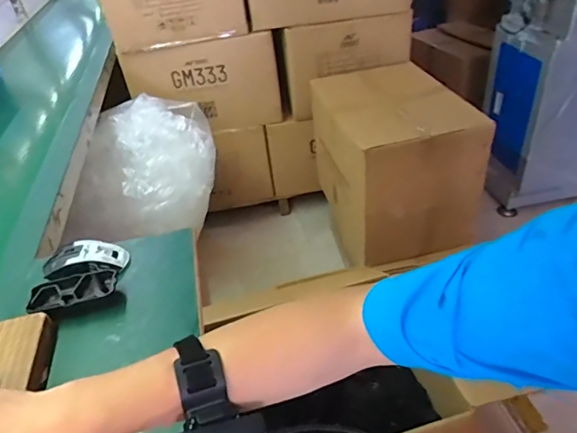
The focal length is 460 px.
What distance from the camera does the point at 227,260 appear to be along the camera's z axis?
5.999 ft

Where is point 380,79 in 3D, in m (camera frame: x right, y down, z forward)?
(0.309, -0.458, 1.537)

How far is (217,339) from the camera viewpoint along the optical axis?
0.380 metres

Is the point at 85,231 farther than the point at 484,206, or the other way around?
the point at 484,206

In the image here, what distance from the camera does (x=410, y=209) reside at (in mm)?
1317

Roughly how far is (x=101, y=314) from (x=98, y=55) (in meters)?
1.089

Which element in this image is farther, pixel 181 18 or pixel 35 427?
pixel 181 18

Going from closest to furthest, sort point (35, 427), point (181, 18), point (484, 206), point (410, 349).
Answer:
point (35, 427)
point (410, 349)
point (181, 18)
point (484, 206)

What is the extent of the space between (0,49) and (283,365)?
2.351 meters

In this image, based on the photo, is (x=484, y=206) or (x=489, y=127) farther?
(x=484, y=206)

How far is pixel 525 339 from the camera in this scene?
0.323m

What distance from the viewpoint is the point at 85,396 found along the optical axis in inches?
13.15

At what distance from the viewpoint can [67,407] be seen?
32.7 centimetres

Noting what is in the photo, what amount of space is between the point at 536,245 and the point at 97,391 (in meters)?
0.325

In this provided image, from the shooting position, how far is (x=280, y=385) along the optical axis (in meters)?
0.386

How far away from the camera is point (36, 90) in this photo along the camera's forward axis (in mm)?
2297

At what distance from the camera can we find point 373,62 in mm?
1659

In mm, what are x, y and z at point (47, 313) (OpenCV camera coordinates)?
(-305, 123, 583)

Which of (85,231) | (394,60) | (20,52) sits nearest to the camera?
(85,231)

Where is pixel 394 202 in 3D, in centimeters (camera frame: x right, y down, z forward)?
(29.8, -3.8, 129.1)

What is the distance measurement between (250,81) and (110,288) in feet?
3.841

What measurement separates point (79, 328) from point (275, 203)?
4.588 feet

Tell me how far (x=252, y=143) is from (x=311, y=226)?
1.476ft
